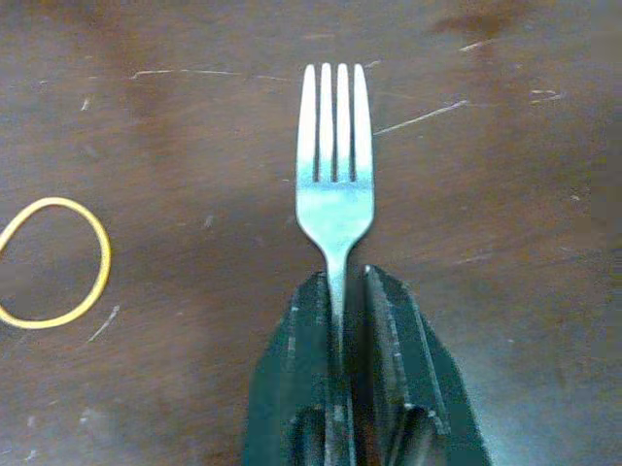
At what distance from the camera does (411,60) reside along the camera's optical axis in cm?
13.6

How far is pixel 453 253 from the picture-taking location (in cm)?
10.9

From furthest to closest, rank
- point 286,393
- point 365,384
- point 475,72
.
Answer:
point 475,72
point 365,384
point 286,393

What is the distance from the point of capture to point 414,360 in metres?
0.068

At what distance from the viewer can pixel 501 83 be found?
0.130 meters

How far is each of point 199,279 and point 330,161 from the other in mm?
49

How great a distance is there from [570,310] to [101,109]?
157mm

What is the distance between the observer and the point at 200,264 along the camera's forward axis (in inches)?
4.43

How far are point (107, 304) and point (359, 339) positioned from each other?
0.071 m

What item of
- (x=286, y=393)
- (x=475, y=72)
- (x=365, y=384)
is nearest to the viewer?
(x=286, y=393)

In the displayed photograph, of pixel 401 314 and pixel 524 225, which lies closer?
pixel 401 314

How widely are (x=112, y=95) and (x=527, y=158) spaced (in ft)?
0.454

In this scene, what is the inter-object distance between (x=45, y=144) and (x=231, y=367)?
99 millimetres

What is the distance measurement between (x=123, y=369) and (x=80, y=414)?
1.5 centimetres

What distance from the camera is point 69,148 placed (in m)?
0.131

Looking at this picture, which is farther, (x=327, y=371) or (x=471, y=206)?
(x=471, y=206)

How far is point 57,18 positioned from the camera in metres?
0.154

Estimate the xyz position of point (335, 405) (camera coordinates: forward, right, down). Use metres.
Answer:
(0.086, 0.005, 0.038)

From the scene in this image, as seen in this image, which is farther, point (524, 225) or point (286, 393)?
point (524, 225)

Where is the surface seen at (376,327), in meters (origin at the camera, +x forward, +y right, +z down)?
(0.076, 0.012, 0.018)

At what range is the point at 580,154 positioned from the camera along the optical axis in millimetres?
118

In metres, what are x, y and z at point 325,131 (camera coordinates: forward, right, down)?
(0.115, 0.003, -0.029)

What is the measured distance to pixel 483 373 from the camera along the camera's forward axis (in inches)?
3.87
